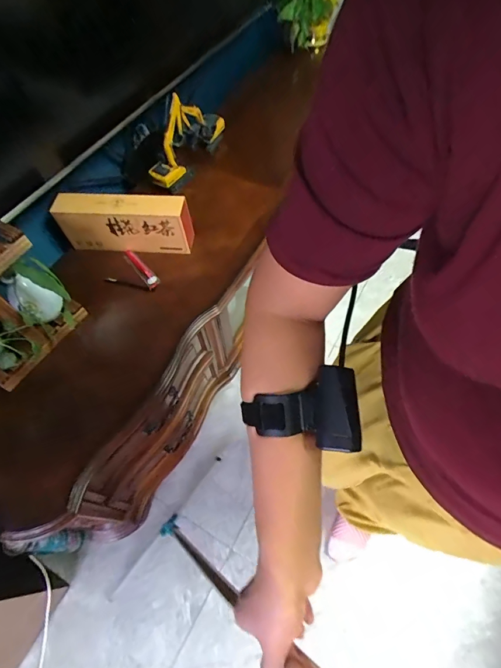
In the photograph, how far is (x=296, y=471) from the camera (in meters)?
0.307

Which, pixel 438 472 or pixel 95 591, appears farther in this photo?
pixel 95 591

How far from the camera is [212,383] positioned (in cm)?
121.9

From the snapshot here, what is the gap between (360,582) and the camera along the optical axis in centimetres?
100.8

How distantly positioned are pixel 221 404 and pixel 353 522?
55.0 cm

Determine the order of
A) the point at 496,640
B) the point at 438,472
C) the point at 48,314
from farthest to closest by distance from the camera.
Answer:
the point at 496,640
the point at 48,314
the point at 438,472

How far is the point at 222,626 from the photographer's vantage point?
992mm

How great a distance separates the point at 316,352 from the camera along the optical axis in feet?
1.041

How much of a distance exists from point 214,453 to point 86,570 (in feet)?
1.634

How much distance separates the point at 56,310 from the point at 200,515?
745 mm

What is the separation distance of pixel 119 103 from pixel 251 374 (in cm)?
85.3

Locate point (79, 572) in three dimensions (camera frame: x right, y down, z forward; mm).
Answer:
(-512, 715, 1072)

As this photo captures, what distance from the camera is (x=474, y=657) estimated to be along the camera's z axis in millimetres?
941

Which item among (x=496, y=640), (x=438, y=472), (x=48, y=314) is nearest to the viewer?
(x=438, y=472)

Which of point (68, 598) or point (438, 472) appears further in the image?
point (68, 598)

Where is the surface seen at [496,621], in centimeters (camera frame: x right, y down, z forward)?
(66.7, 78.0, 97.0)

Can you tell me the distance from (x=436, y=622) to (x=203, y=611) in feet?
2.110

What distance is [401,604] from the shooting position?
994 millimetres

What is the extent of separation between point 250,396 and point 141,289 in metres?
0.753

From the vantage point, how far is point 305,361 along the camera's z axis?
314 mm

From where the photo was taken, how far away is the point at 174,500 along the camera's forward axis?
3.688ft

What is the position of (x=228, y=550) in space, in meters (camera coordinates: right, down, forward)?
(-0.068, 0.657, 1.082)
